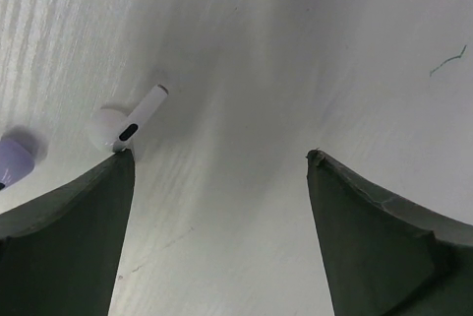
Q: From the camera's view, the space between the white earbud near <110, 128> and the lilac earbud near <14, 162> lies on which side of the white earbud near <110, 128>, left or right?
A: left
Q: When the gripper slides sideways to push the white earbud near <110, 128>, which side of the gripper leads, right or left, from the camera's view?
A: left
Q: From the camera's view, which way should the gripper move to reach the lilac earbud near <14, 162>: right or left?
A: left
